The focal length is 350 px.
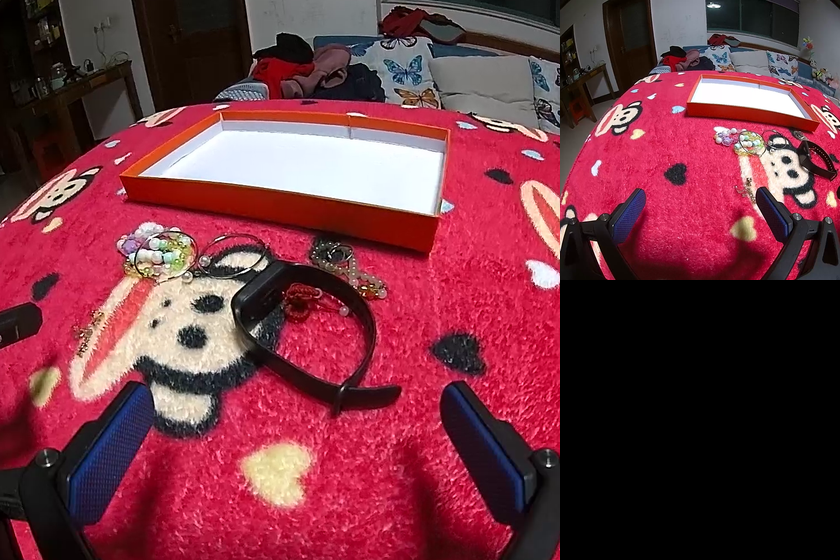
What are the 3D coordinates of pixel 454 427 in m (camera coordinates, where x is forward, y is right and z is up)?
(0.093, 0.055, -0.048)

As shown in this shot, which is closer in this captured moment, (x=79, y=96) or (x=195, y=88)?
(x=79, y=96)

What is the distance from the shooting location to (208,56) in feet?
6.800

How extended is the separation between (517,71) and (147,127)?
1.752 meters

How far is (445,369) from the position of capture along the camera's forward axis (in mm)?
157

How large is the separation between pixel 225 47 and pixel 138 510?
2582 millimetres

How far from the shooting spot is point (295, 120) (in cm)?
39.1

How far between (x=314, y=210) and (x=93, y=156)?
0.457 metres

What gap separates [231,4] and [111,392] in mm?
2513

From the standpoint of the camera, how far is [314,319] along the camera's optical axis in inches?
7.54

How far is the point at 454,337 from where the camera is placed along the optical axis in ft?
0.561

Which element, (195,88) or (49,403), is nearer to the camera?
(49,403)

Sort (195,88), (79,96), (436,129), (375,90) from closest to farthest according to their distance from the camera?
(436,129)
(375,90)
(79,96)
(195,88)

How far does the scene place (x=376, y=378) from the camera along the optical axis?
6.26 inches

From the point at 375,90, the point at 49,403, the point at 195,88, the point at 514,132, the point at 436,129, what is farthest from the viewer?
the point at 195,88

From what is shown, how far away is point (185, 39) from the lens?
2.021 metres

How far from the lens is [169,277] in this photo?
232mm

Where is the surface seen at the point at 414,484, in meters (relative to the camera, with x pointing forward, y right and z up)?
(0.117, 0.055, -0.085)

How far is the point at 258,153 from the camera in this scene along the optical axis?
36.5 centimetres

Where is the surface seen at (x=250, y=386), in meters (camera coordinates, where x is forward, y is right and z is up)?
(0.164, -0.015, -0.053)

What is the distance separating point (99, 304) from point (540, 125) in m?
1.927

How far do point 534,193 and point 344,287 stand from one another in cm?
25.2

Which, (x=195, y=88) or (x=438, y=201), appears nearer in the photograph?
(x=438, y=201)
